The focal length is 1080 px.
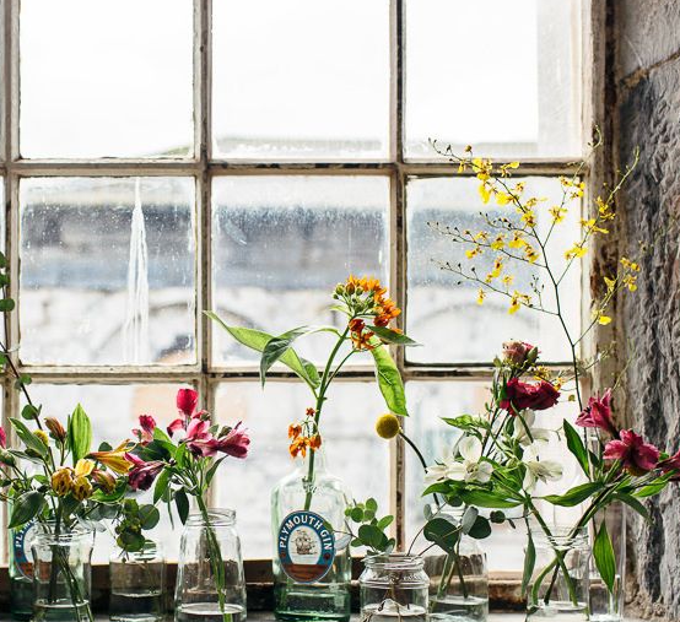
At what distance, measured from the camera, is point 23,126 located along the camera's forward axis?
1.62 meters

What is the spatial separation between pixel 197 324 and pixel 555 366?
53 centimetres

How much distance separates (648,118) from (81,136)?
82cm

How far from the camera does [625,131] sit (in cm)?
156

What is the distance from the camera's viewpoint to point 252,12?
163cm

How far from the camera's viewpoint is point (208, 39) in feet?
5.28

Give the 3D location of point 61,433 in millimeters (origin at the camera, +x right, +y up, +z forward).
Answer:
(-361, -160, 1411)

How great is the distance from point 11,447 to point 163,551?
0.88 ft

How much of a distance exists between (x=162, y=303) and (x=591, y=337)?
0.63 metres

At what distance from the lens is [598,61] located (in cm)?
158

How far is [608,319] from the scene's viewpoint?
149 cm

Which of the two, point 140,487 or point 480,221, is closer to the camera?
point 140,487

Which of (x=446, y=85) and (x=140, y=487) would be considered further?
(x=446, y=85)

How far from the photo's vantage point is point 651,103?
1493 millimetres

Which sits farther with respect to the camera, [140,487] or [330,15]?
[330,15]

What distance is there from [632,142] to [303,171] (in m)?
0.48

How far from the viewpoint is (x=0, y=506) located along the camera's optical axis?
1.57 meters

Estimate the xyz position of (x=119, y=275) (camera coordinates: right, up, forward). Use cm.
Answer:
(-33, 5, 161)

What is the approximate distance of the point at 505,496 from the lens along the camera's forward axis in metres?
1.38

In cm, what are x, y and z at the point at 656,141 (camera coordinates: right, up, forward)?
(43, 23, 148)

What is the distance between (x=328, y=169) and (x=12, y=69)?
0.49m
